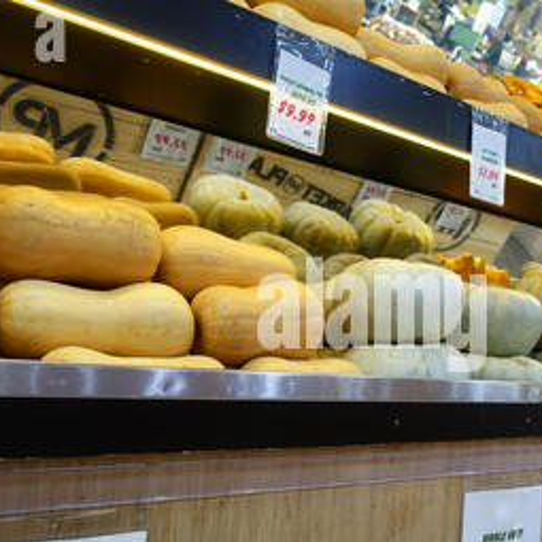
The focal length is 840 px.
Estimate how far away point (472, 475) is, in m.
1.417
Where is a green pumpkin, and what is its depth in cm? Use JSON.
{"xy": [411, 362], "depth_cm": 148.0}
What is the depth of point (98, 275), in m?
1.252
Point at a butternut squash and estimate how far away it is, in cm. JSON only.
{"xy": [92, 319], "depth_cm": 120.4}
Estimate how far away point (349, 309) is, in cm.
151.1
